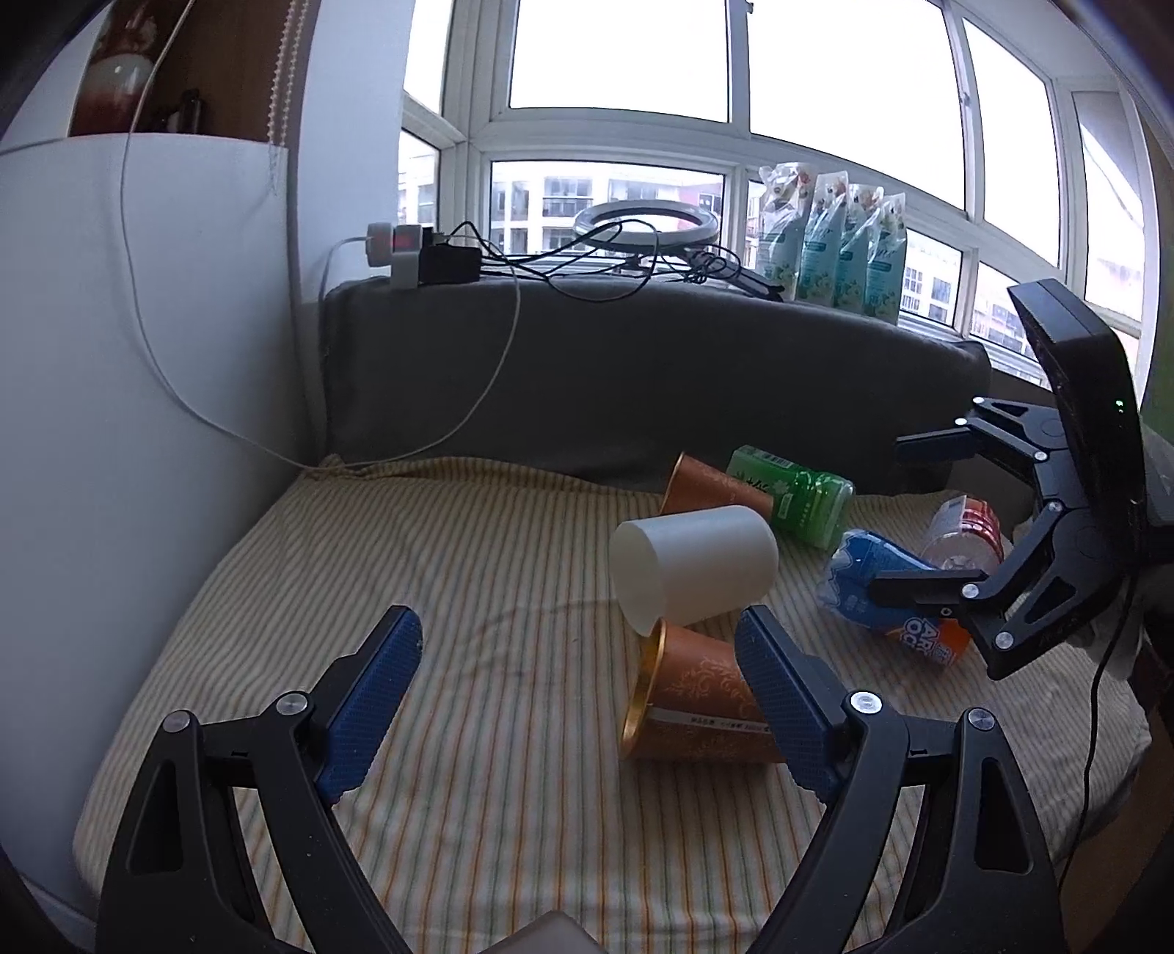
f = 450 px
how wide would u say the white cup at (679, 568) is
67 millimeters

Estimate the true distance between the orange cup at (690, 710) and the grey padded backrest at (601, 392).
338 millimeters

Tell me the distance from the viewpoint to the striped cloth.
175 millimeters

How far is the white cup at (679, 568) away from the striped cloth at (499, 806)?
160 millimeters

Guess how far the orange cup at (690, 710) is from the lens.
170 millimeters

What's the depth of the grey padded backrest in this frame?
448 millimeters

